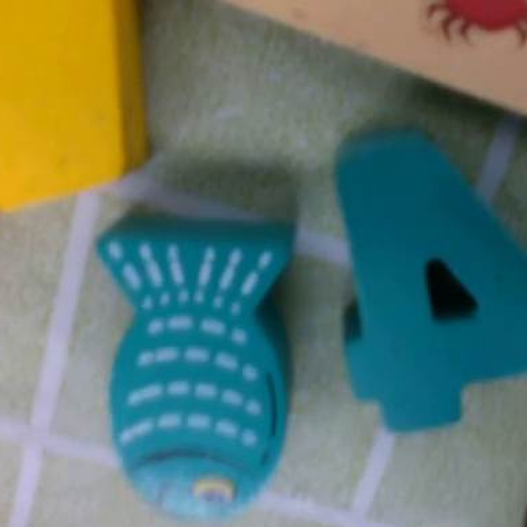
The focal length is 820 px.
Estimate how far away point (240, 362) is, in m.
0.117
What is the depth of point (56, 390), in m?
0.133
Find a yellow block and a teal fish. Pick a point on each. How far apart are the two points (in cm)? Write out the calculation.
Yellow block: pixel (18, 97), depth ~ 10.2 cm
Teal fish: pixel (196, 368), depth ~ 11.7 cm
Offset across the image ~ 3.9 cm
Depth offset = 11.7 - 10.2 = 1.5 cm
Total distance = sqrt(offset across the image**2 + depth offset**2) = sqrt(3.9**2 + 1.5**2) = 4.2 cm
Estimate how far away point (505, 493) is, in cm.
13.8
